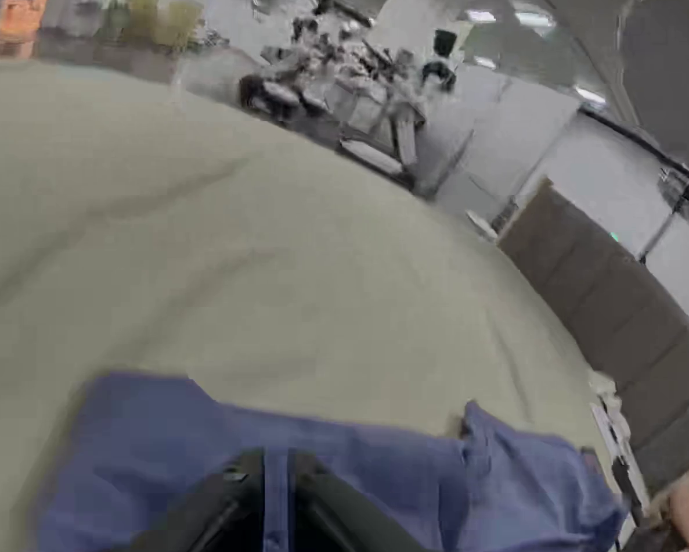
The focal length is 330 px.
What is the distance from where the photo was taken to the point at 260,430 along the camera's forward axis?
161 mm

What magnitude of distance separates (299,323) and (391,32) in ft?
20.325

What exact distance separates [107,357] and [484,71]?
4.313m

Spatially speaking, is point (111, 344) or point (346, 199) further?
point (346, 199)

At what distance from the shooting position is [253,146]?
0.594 metres

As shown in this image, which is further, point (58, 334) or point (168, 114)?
point (168, 114)

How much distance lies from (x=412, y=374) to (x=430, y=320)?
125mm

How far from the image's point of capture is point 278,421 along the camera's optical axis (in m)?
0.172

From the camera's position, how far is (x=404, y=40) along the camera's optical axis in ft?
15.713

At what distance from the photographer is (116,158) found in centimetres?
31.0

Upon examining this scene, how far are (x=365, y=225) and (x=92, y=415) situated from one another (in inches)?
19.04

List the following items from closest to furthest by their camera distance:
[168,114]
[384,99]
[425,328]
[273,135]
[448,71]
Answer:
[425,328] < [168,114] < [273,135] < [448,71] < [384,99]

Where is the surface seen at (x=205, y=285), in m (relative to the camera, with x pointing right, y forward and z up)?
(-0.104, 0.233, -0.006)

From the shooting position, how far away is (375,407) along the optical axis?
0.777ft

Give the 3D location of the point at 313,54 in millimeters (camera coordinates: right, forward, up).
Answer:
(-228, 3123, 2434)

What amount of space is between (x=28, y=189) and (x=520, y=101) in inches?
143.12

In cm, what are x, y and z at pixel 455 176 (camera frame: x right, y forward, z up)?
(119.2, 331.0, 104.5)

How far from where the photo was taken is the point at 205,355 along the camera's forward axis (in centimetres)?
18.5

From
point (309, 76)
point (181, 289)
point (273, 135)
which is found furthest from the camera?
point (309, 76)

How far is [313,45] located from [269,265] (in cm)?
372.2

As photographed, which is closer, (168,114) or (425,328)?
(425,328)

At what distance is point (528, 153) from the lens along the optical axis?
8.359 ft

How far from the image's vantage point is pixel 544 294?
3.534 ft
